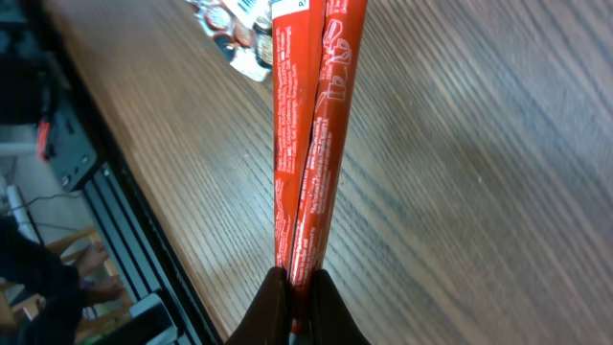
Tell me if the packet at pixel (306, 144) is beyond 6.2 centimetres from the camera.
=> yes
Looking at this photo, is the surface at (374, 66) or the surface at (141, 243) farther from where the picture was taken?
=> the surface at (141, 243)
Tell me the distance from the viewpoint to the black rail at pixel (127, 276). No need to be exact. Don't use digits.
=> thirty-two centimetres
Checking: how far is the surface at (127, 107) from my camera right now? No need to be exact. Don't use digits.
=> twenty-nine centimetres
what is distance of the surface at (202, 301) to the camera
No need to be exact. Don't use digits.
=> twenty-nine centimetres
